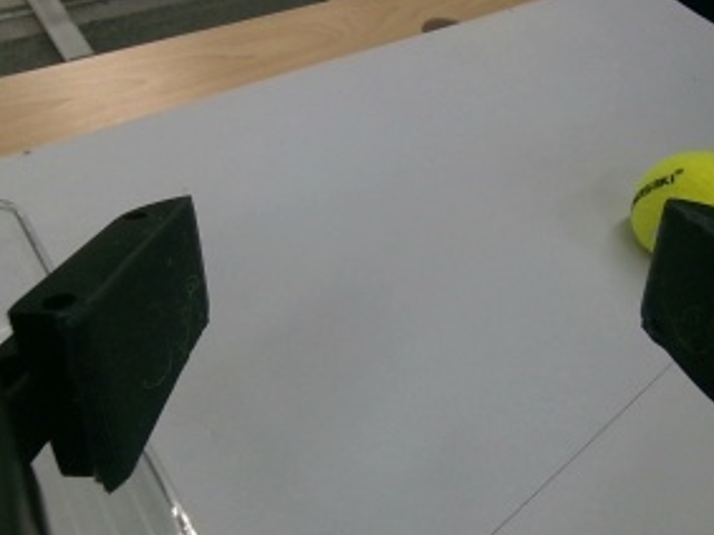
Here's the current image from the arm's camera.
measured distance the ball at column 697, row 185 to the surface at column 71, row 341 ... 30.6 cm
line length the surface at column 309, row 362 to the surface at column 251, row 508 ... 6.7 cm
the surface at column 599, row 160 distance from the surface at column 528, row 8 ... 20.2 cm
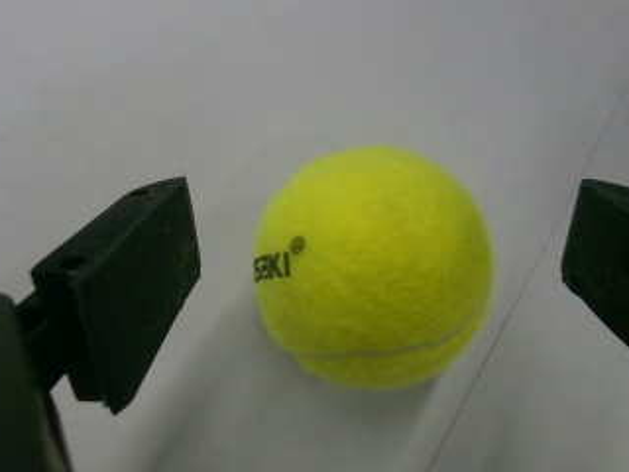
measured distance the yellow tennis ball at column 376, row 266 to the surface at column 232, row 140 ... 10.1 cm
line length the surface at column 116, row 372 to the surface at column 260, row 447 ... 7.4 cm
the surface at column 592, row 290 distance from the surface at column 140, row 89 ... 16.8 cm
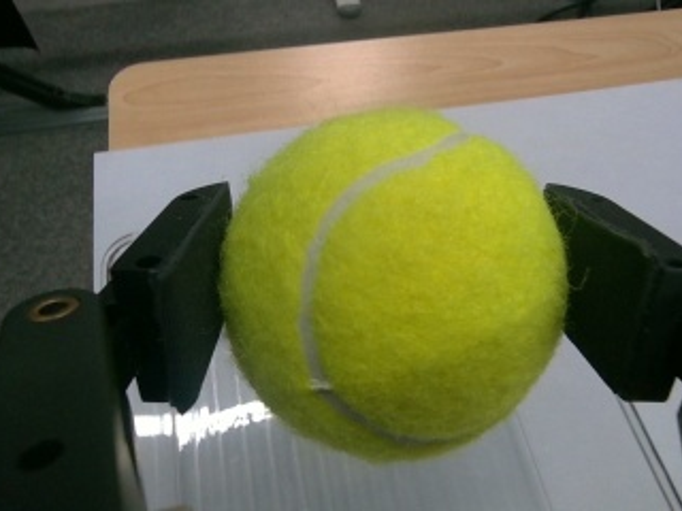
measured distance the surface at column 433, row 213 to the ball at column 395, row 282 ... 1.3 cm
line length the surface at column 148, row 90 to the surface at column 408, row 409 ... 32.6 cm
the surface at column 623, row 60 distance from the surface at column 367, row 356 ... 41.5 cm
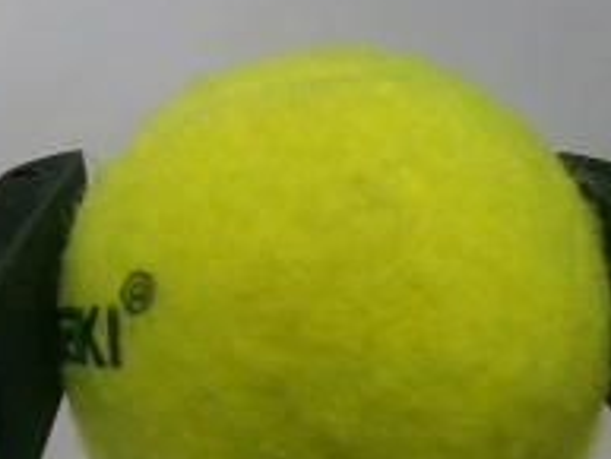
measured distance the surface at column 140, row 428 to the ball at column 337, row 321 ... 2.6 cm
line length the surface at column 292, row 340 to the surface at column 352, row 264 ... 1.0 cm
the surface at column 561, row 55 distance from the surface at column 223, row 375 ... 25.6 cm
